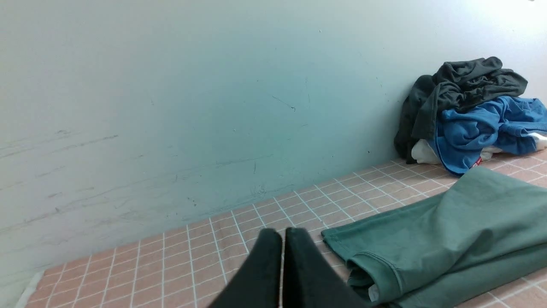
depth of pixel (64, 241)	72.7 centimetres
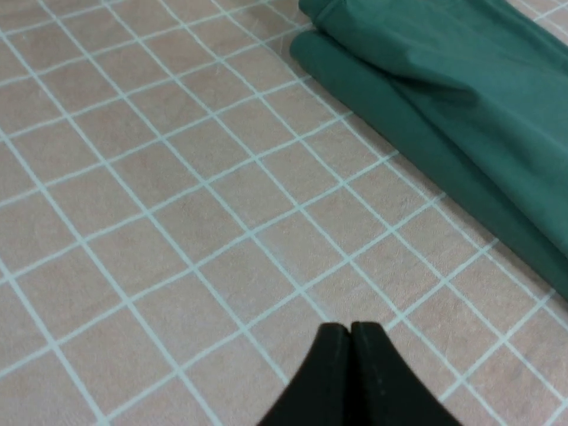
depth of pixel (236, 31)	43.7 centimetres
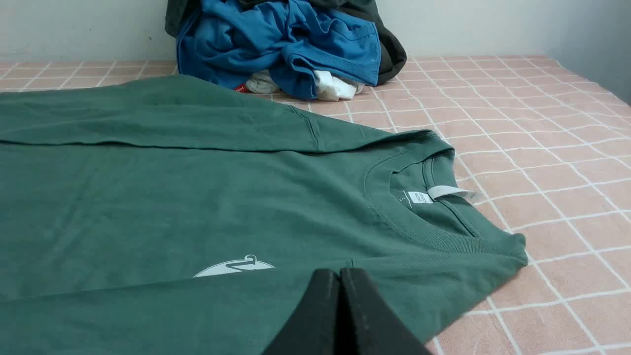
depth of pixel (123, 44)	68.6 centimetres
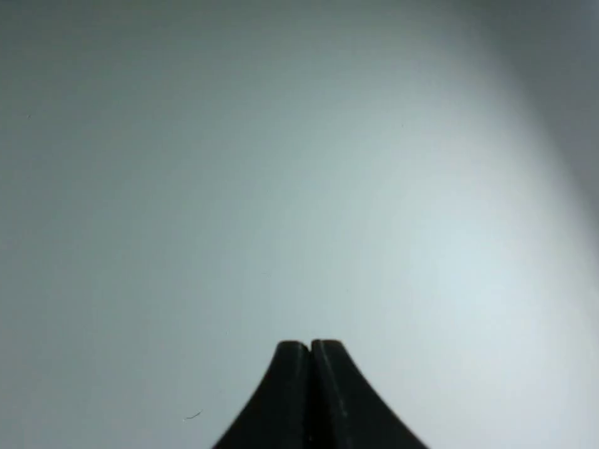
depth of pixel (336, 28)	65.3 centimetres
